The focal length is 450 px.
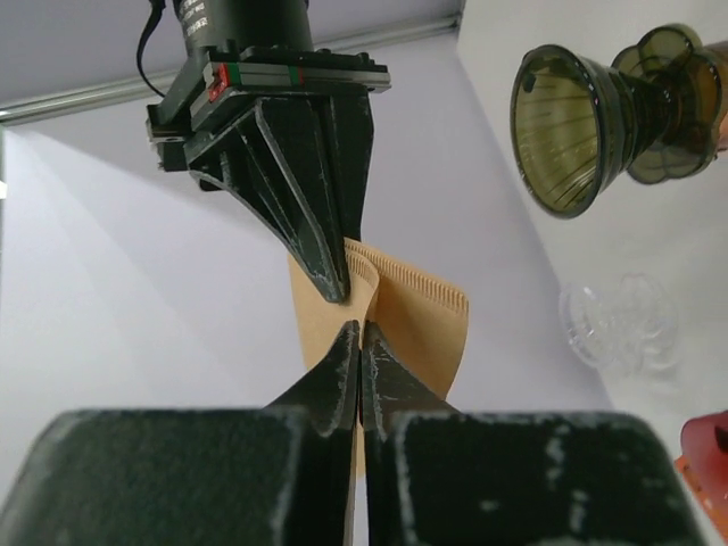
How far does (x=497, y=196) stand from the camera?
0.807 m

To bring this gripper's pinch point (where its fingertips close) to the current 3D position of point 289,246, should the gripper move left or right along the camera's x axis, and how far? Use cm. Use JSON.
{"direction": "left", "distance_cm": 3.3}

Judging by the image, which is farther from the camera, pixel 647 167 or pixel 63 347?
pixel 63 347

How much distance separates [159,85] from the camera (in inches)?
33.19

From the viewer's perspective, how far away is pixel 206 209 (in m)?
0.789

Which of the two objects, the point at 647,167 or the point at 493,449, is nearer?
the point at 493,449

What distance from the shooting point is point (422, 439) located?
0.108ft

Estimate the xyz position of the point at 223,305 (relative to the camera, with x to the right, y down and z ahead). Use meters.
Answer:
(-0.238, 0.048, 0.731)

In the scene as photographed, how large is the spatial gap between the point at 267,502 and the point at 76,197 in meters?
0.942

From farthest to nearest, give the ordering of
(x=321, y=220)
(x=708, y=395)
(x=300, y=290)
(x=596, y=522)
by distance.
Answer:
(x=708, y=395) → (x=300, y=290) → (x=321, y=220) → (x=596, y=522)

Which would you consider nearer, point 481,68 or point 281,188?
point 281,188

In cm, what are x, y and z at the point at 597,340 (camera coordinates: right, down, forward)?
(34.3, 9.6, 65.8)

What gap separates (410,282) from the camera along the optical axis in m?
0.141

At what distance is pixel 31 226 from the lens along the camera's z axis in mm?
779

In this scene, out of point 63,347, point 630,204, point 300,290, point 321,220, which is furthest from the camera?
point 63,347

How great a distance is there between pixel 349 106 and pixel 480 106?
2.543 ft

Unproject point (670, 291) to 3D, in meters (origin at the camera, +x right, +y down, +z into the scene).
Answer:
(0.335, 0.017, 0.488)

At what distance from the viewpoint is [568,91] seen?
0.296 metres

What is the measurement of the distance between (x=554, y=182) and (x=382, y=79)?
0.172 meters

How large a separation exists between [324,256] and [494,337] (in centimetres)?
60.0

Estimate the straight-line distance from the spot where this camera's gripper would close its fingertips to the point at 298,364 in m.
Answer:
0.571

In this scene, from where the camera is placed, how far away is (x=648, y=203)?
48.9cm

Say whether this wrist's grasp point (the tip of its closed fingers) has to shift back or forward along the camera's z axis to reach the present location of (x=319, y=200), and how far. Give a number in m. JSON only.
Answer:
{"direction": "forward", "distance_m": 0.020}

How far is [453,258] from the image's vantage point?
767mm

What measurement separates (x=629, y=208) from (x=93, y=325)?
31.39 inches

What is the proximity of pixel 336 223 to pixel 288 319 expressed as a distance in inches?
22.34

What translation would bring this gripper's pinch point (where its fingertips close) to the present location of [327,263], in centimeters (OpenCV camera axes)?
(-1.4, -2.3, 2.4)
